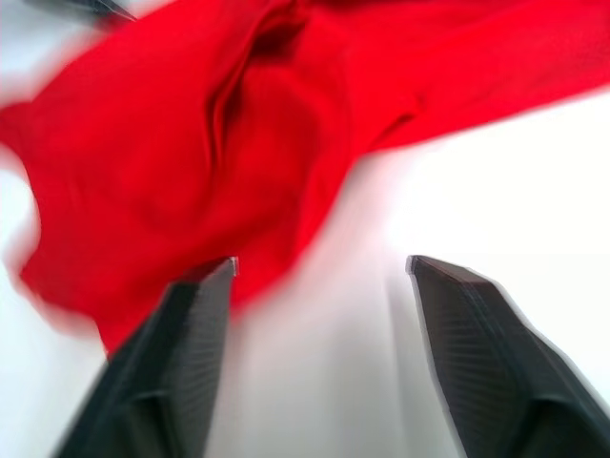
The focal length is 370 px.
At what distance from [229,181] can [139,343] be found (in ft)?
0.329

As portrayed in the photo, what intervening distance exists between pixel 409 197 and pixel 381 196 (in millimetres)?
10

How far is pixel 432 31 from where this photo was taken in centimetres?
18.2

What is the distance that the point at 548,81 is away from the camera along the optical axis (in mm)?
155

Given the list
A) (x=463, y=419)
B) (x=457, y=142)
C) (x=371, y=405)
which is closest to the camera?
(x=463, y=419)

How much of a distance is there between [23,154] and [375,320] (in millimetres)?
200

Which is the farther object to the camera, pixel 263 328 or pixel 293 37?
pixel 293 37

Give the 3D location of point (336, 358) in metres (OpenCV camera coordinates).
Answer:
(0.010, 0.041, 0.116)

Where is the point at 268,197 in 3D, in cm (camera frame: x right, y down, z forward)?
(-1.4, -1.1, 14.6)

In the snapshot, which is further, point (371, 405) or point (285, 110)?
point (285, 110)

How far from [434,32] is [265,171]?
0.111 m

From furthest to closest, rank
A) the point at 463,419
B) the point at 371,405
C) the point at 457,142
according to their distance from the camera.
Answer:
1. the point at 457,142
2. the point at 371,405
3. the point at 463,419

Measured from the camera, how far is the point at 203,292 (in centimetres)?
7.5

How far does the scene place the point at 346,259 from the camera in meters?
0.130

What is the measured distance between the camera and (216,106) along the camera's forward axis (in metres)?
0.173

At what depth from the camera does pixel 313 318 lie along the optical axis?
124 millimetres

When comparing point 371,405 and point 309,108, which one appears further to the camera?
point 309,108

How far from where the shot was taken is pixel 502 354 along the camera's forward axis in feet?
0.200

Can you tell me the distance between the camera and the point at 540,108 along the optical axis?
15.0 centimetres

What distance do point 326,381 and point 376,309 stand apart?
2.7cm

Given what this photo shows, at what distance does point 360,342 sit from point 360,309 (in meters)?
0.010

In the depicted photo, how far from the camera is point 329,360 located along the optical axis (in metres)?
0.116

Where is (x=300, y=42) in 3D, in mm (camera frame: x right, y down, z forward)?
(-2, -86, 174)
